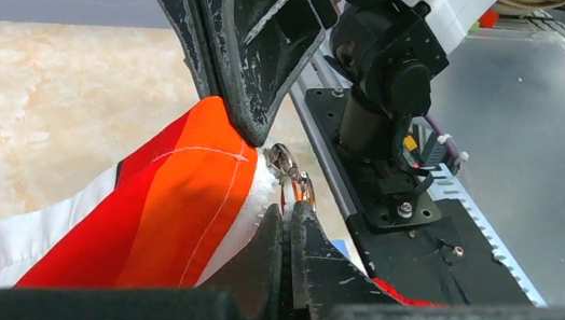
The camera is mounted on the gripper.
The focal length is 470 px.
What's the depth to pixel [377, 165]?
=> 42.5 cm
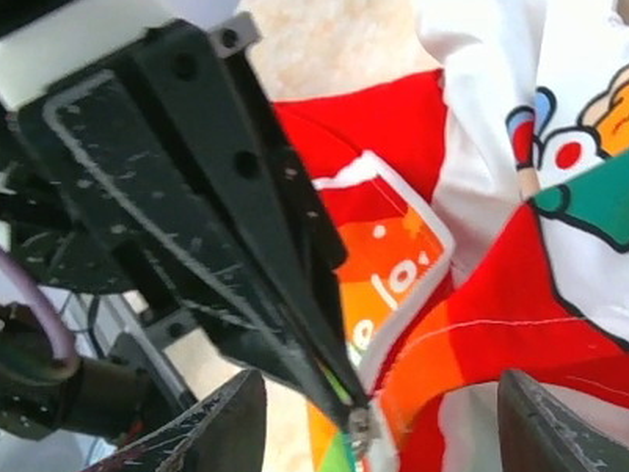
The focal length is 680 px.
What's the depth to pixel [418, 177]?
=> 40.5 cm
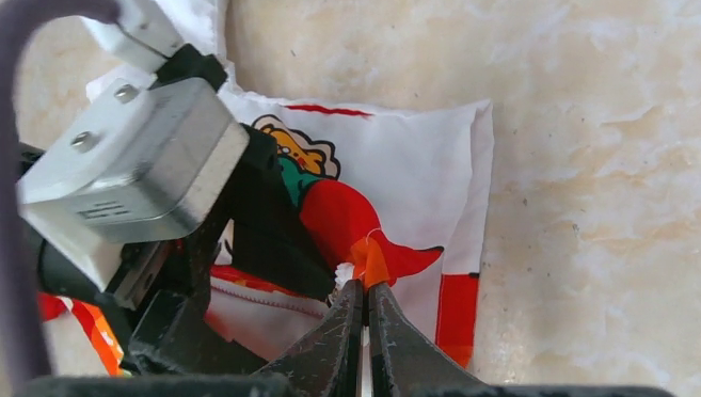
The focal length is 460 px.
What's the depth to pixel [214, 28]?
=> 37.9 cm
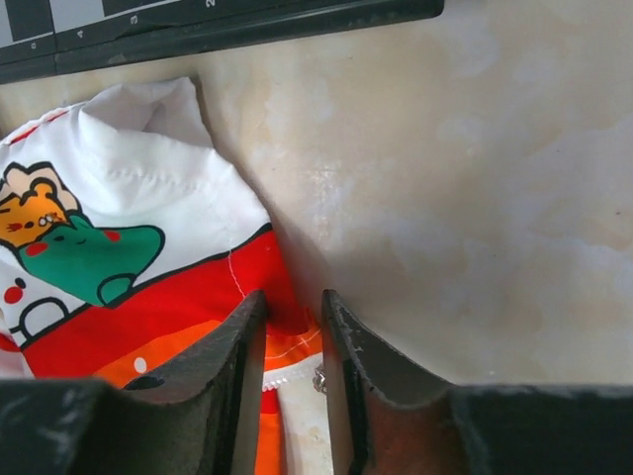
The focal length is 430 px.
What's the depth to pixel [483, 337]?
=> 12.6 cm
